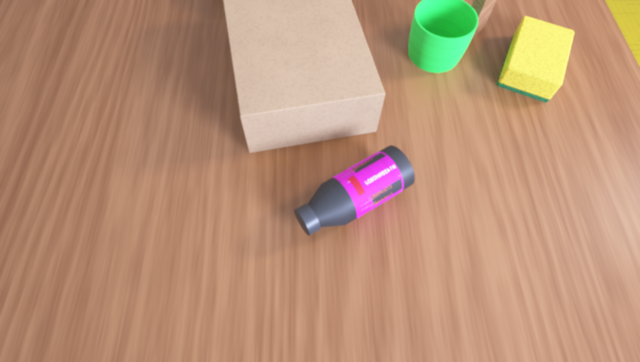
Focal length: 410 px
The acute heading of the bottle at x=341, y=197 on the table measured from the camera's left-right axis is 33 deg.
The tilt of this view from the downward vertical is 28 deg.
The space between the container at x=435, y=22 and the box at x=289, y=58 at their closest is 7 centimeters.
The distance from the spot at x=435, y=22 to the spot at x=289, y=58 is 23 centimeters.
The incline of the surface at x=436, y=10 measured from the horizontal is 88 deg.
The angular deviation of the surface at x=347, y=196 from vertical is 70 deg.
